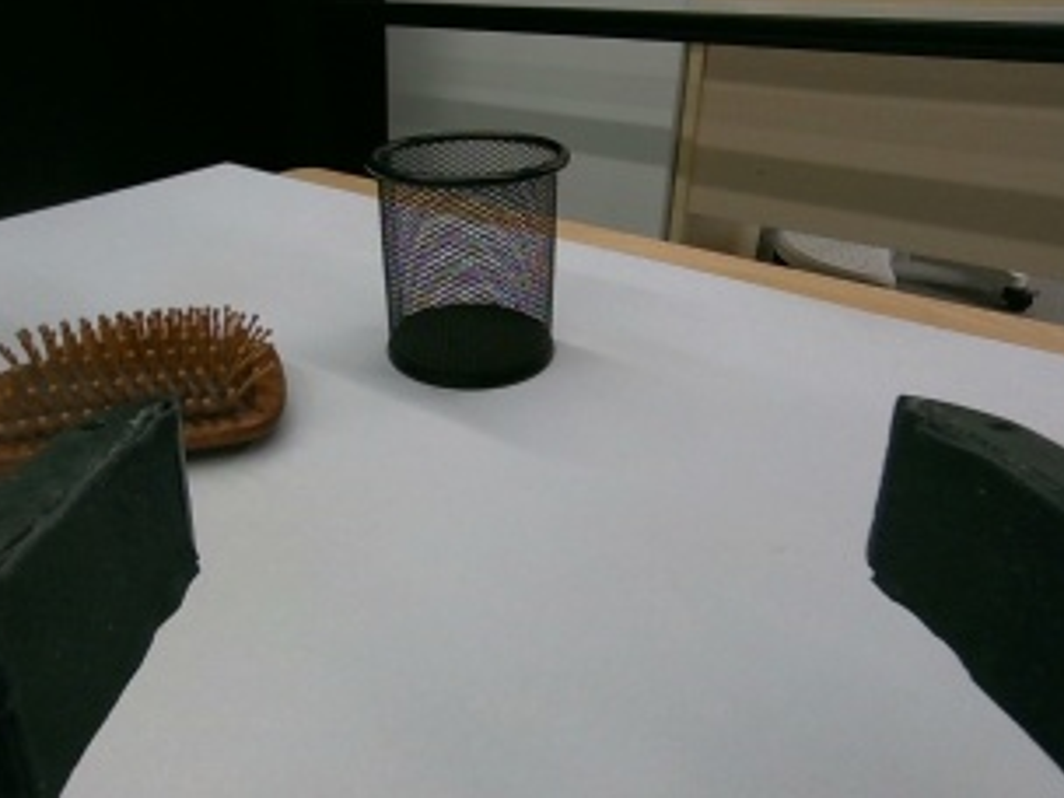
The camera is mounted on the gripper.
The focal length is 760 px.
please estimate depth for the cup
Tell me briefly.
The depth is 32.1 centimeters.

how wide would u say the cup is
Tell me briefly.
It measures about 7.7 centimeters.

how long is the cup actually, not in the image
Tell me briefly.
close to 12.6 centimeters

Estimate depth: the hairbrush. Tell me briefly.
Estimated at 32.0 centimeters.

